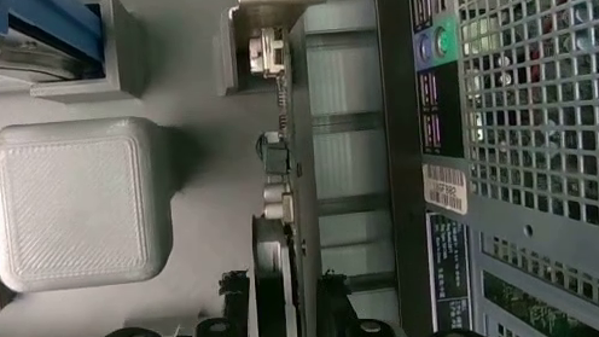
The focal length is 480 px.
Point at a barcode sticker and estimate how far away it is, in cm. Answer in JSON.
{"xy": [443, 181], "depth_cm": 19.7}
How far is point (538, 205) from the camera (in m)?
0.139
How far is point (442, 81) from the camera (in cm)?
18.9
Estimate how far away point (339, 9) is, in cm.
22.5
